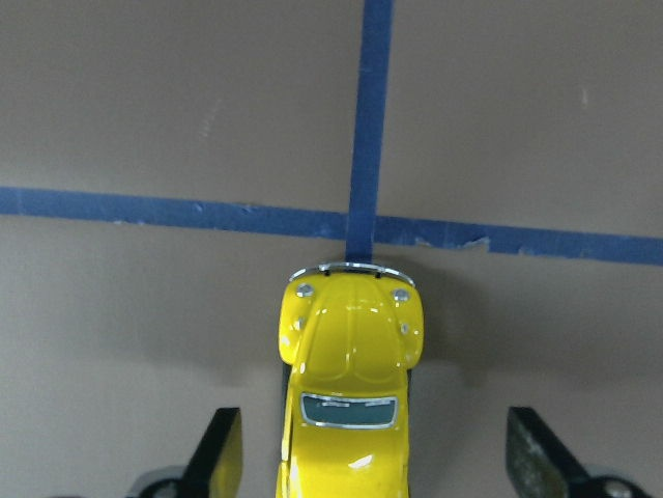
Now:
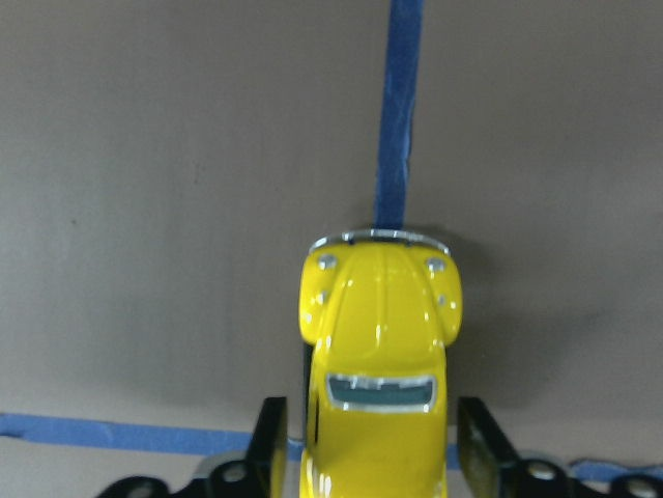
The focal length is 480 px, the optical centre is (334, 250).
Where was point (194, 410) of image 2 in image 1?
out of view
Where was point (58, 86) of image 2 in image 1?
out of view
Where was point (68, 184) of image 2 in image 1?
out of view
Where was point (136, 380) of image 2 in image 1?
out of view
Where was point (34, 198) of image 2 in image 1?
out of view
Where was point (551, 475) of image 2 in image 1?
on the gripper
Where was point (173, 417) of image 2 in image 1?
out of view
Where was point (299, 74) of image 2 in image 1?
out of view
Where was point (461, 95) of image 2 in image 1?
out of view
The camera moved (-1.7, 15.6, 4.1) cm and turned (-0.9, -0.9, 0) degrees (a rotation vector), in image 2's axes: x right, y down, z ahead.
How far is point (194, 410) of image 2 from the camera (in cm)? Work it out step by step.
In image 1: out of view, so can't triangulate
Estimated depth: about 16.5 cm
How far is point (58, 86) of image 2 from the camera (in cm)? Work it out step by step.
In image 1: out of view, so can't triangulate
Estimated depth: about 14.9 cm
